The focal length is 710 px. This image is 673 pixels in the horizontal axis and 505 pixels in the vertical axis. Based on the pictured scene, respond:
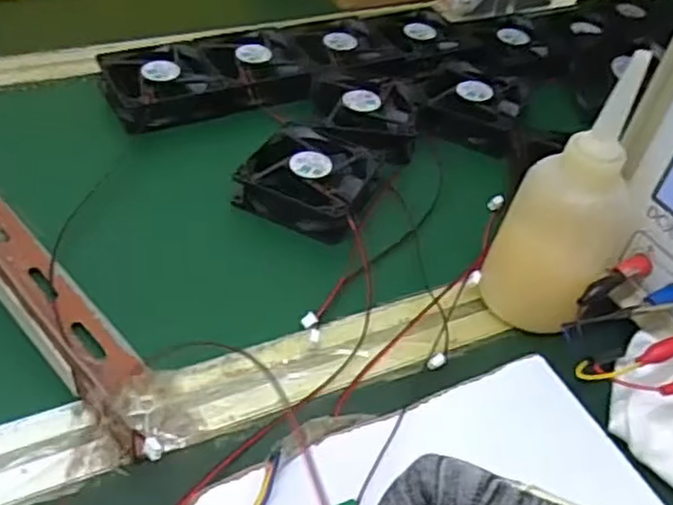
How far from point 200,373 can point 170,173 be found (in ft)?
0.71

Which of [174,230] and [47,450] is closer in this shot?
[47,450]

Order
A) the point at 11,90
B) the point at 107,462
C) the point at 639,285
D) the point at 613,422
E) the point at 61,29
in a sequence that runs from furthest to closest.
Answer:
the point at 61,29 > the point at 11,90 > the point at 639,285 > the point at 613,422 > the point at 107,462

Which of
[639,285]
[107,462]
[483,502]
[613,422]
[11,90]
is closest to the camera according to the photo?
[483,502]

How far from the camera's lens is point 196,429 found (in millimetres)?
348

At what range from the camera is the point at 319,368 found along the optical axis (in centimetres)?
38.1

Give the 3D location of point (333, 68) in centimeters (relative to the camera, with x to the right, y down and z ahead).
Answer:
(-0.3, -15.0, 57.6)

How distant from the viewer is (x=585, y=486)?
335 mm

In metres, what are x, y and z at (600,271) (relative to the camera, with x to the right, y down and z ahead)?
(0.146, 0.010, 0.397)

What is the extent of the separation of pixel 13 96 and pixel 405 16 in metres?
0.35

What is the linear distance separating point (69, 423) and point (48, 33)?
1.694 feet

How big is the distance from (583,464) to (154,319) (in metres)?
0.34

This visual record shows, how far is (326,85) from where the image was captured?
0.55 meters

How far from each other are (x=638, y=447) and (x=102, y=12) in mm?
650

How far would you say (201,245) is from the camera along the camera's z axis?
1.848 feet

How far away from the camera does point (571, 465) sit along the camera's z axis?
0.34 m

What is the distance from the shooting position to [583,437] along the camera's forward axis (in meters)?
0.35

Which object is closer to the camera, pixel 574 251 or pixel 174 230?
pixel 574 251

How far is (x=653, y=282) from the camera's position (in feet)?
1.34

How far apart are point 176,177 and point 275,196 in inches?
4.75

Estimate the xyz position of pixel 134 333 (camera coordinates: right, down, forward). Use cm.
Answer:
(-15.6, 6.2, 54.0)

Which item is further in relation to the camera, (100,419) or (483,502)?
(100,419)

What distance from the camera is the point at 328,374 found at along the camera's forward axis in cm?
37.9
